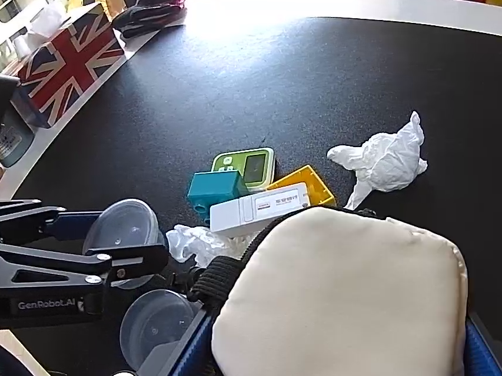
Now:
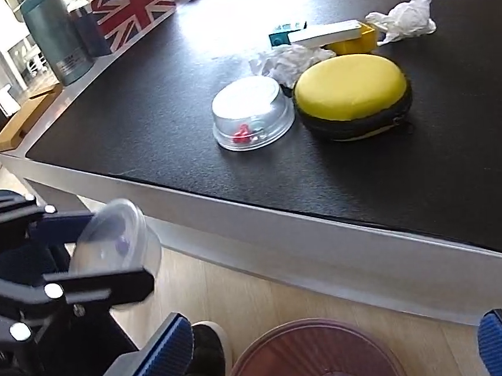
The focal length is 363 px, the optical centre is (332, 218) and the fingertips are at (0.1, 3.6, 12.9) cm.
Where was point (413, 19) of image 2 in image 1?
[394, 172]
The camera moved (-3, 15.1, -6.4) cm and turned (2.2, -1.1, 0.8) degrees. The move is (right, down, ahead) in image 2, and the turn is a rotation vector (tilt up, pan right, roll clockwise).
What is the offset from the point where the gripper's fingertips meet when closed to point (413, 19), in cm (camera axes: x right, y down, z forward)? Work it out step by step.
In image 1: (394, 172)
Lens distortion: too large to triangulate
Depth: about 27.4 cm
Right of the camera: about 7.0 cm
Down from the camera: about -17.1 cm
Offset = (right, down, depth) - fingertips = (7.0, -17.1, 27.4) - (0.1, 3.6, 12.9) = (6.9, -20.7, 14.5) cm
Would the fingertips close on that exact spot? no
